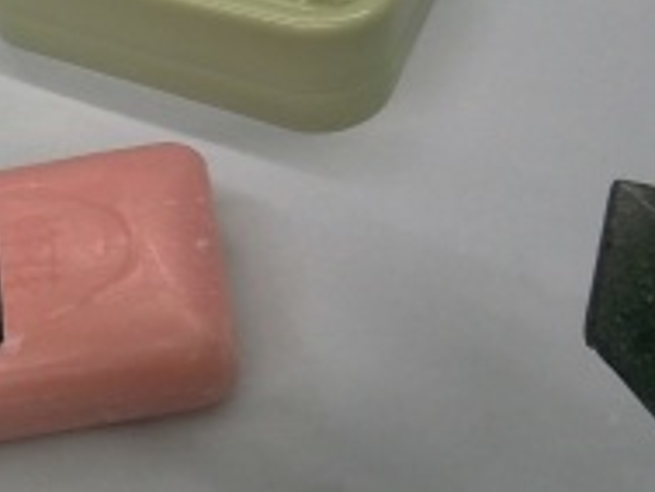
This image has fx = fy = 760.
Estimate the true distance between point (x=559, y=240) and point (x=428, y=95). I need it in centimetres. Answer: 5.1 centimetres.
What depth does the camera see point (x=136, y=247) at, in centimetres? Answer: 13.9 centimetres.
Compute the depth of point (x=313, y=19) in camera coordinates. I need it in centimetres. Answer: 16.7 centimetres.
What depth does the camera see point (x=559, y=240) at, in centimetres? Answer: 17.6 centimetres.
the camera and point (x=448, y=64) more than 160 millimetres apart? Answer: Yes.
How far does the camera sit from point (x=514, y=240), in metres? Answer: 0.176 metres.
